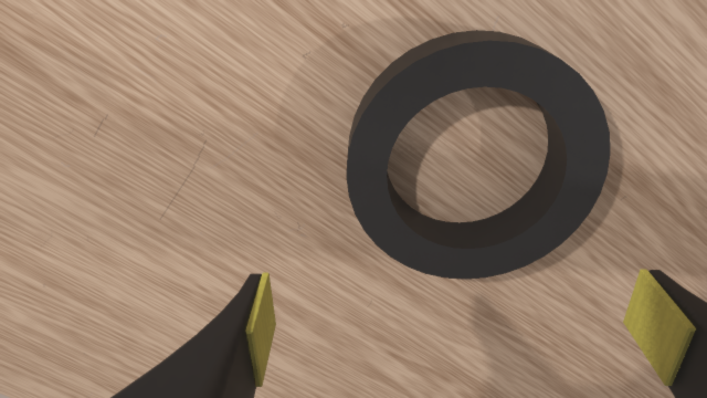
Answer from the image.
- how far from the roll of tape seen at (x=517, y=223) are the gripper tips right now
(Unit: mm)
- about 122 mm
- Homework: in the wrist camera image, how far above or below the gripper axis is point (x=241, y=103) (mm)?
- up: 9 mm
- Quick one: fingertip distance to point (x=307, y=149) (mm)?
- about 129 mm
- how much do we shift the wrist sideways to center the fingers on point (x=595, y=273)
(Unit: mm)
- right: 104 mm
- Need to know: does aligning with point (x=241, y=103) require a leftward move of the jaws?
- yes
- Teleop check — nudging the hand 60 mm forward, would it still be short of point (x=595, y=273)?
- yes
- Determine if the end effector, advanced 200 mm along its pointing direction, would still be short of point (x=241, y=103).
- no
